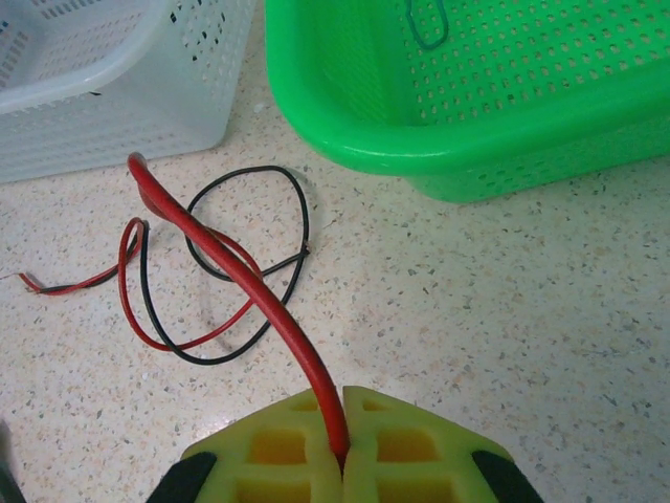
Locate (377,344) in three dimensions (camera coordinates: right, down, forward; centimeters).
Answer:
(2.0, 4.3, 20.0)

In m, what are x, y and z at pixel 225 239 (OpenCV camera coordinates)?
(-0.068, -0.010, 0.253)

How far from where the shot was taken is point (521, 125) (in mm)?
109

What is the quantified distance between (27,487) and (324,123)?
27.4 centimetres

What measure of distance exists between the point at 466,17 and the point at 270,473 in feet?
0.904

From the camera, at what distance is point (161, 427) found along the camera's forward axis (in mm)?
224

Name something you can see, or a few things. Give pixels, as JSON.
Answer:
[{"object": "black strand", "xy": [305, 223]}]

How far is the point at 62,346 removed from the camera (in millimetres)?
272

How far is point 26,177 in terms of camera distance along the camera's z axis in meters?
0.340

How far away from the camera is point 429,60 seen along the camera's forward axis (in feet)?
0.811

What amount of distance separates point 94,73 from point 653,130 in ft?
0.738

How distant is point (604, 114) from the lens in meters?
0.102

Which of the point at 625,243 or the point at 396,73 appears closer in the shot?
the point at 625,243

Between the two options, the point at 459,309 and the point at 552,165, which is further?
the point at 459,309

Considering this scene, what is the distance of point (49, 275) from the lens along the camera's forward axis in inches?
11.94

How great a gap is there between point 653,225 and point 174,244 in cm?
26.3

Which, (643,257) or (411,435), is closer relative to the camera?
(411,435)

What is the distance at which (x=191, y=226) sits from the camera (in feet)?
0.251
